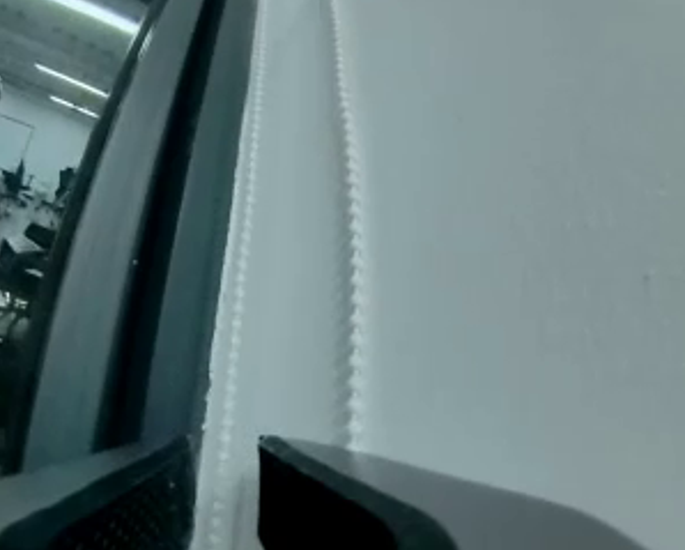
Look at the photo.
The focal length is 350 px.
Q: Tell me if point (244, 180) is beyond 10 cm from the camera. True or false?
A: True
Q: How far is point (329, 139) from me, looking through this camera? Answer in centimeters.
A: I'd say 14.2 cm.
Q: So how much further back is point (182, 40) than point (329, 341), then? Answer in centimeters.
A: It's 7.6 cm farther away.
